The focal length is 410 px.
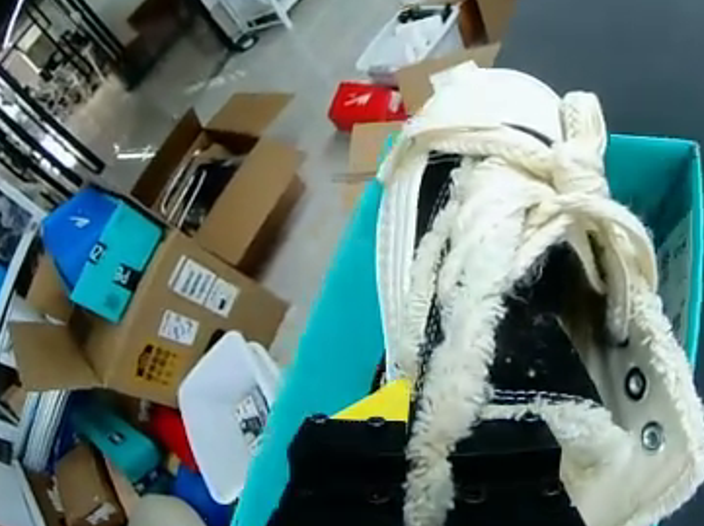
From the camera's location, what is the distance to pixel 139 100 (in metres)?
2.96

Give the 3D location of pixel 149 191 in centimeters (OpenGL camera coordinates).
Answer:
(-87.0, 27.7, -158.4)

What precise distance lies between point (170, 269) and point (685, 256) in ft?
3.72

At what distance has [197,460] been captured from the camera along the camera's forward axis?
0.99 metres

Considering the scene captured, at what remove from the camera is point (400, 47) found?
1.46 m

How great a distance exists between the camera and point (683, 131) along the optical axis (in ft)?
1.02

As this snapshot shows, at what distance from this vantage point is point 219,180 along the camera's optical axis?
4.881 feet

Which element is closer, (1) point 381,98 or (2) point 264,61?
(1) point 381,98

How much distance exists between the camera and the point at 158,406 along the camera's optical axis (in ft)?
4.02

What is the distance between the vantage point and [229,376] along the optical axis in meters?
1.17

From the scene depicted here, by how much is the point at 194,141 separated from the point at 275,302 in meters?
0.85

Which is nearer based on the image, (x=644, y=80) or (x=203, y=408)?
(x=644, y=80)

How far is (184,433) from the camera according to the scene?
3.748ft

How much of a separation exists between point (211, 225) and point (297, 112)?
959 millimetres

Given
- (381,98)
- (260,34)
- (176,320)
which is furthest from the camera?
(260,34)

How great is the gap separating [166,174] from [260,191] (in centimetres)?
58.2

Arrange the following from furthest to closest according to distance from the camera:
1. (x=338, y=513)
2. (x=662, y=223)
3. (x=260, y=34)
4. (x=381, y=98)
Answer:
1. (x=260, y=34)
2. (x=381, y=98)
3. (x=662, y=223)
4. (x=338, y=513)

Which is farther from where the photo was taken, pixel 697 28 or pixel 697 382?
pixel 697 28

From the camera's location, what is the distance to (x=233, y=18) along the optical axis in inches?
109.04

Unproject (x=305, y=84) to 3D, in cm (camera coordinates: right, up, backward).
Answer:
(-28.8, 97.8, -213.8)

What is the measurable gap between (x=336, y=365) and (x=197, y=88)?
3.31 metres

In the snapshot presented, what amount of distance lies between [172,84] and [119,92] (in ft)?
1.58

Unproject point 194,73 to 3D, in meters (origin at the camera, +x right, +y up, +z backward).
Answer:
(-1.398, 1.543, -3.049)
